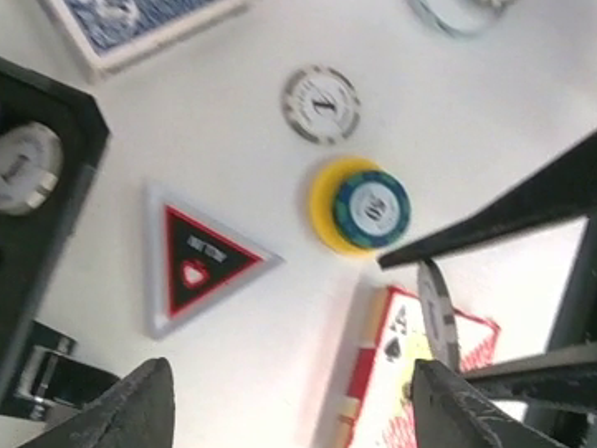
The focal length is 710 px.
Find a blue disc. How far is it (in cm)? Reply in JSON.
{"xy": [371, 197], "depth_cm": 35.8}
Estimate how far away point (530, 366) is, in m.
0.21
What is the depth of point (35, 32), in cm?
32.2
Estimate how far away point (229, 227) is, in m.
0.34
